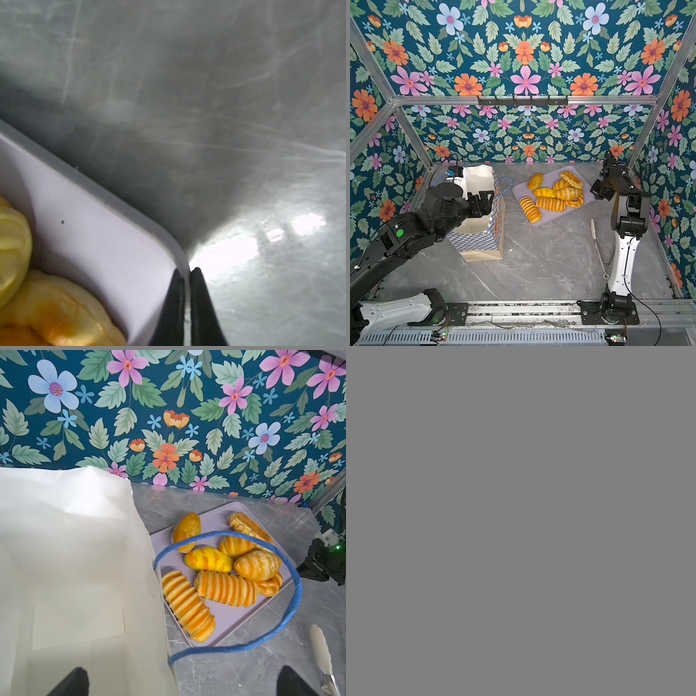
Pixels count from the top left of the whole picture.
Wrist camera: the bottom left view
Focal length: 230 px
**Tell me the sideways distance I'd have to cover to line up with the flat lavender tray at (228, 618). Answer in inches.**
3.9in to the right

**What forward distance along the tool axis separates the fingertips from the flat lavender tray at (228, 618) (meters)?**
Approximately 0.325m

